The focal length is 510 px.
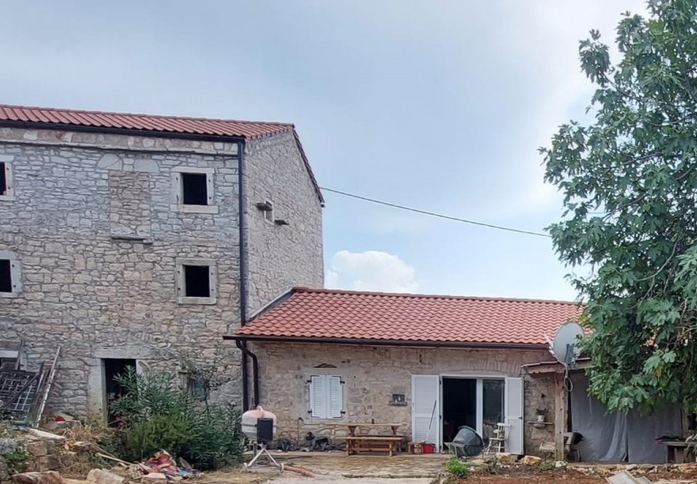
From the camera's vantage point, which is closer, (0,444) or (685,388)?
(685,388)

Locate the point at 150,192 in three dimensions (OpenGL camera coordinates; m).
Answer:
(-4.60, 1.11, -12.98)

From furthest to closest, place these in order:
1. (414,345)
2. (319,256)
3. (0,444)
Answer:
(319,256) > (414,345) > (0,444)

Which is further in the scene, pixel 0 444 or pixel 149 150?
pixel 149 150

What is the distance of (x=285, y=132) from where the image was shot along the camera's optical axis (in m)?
15.4

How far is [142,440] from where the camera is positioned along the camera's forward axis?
31.3ft

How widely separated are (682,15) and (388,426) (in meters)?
9.74

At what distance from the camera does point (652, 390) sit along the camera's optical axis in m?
4.47

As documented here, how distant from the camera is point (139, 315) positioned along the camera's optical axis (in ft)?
41.3

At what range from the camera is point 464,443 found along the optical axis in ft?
34.9

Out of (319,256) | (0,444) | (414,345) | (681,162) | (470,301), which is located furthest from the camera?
(319,256)

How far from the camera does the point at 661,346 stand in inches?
171

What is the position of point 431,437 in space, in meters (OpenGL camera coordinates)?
(1.98, -4.63, -11.56)

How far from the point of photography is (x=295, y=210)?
52.5ft

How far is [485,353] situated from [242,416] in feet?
18.5

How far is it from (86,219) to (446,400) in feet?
31.3

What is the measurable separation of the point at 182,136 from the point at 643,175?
10.9 m

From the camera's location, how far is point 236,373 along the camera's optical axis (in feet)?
40.0

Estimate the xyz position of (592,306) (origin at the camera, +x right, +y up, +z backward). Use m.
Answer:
(2.40, -0.63, -4.74)

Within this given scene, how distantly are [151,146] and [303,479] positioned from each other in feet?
28.0

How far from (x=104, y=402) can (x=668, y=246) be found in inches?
485

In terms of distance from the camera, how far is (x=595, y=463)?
9757 mm
